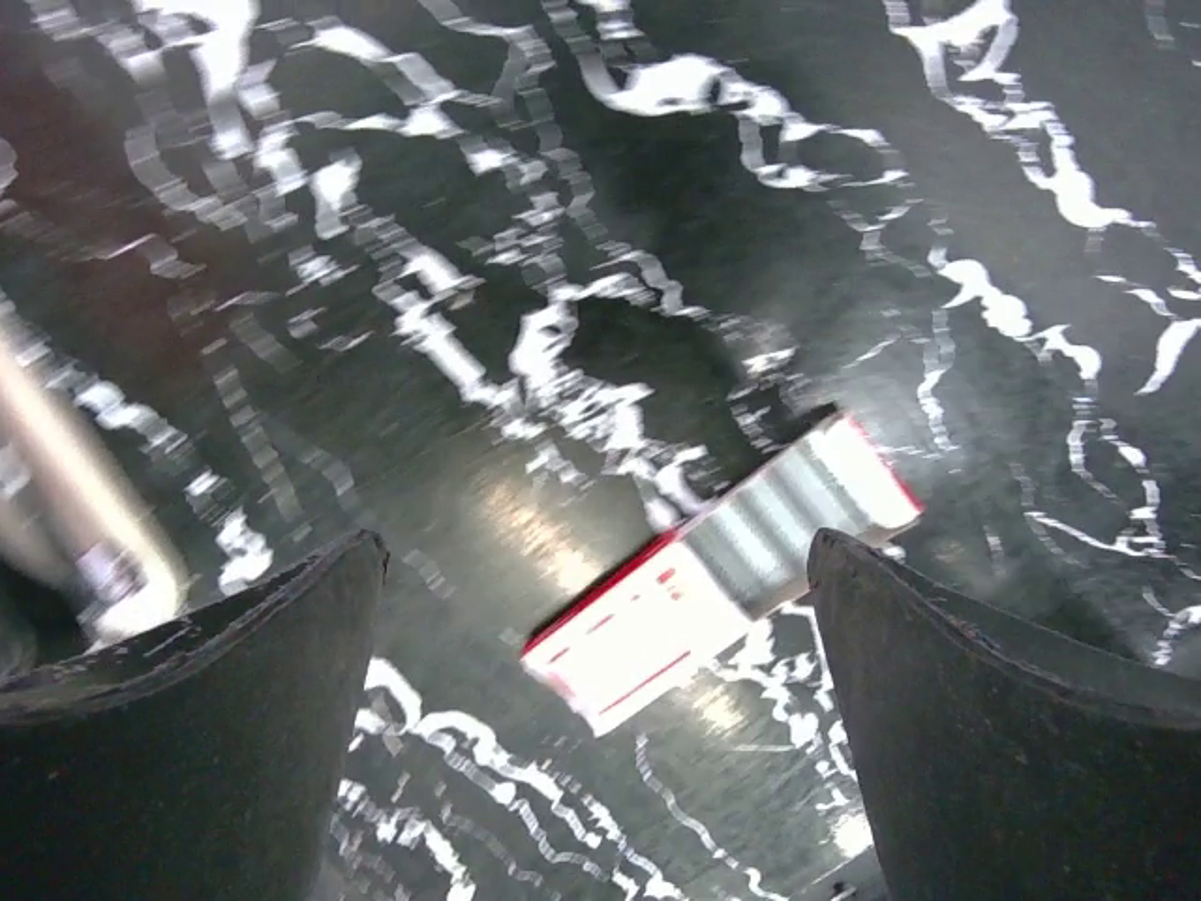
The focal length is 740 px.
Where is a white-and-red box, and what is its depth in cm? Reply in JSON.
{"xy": [723, 573], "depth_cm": 23.1}
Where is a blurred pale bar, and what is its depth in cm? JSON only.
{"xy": [55, 479], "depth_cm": 25.9}
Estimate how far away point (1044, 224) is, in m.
0.200
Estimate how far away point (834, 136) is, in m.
0.200
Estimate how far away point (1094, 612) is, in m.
0.229
